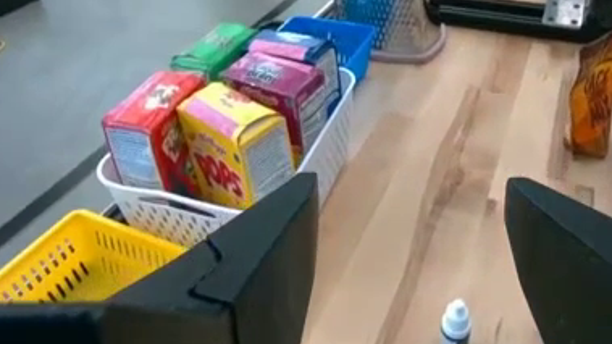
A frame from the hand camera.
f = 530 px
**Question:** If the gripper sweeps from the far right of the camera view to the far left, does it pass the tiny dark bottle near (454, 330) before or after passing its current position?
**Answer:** before

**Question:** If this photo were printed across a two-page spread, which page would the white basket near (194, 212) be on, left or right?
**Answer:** left

